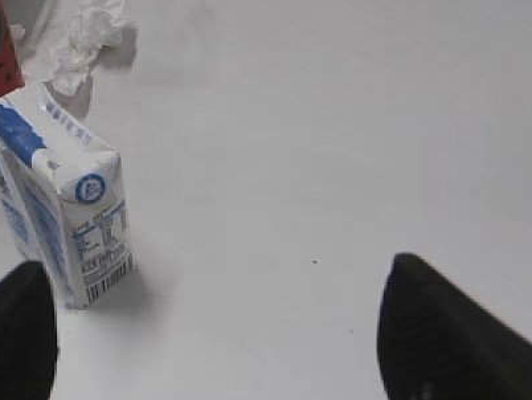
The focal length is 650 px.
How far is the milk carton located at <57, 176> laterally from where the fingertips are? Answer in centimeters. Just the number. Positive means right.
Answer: -6.5
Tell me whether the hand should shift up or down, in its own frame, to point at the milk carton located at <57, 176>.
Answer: down
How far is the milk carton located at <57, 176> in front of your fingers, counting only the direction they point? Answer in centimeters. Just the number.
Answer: 14.2
